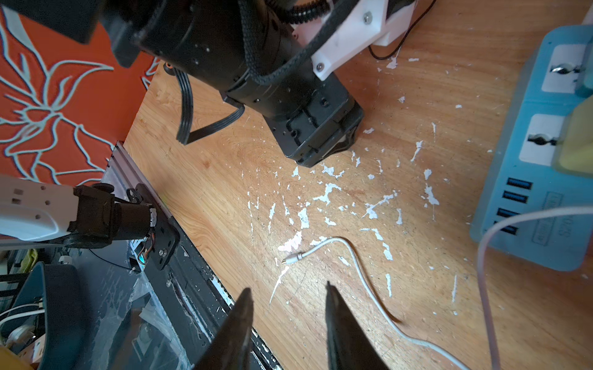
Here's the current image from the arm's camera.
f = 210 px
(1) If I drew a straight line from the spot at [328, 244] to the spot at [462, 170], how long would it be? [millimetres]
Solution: I get 145 mm.
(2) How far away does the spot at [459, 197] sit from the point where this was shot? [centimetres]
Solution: Depth: 18.6 cm.
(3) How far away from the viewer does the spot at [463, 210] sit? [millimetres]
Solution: About 183 mm from the camera.
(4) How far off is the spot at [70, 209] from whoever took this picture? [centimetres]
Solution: Close to 29.0 cm.
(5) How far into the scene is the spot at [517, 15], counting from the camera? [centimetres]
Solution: Approximately 18.7 cm.
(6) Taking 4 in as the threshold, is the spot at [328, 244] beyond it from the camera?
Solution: Yes.
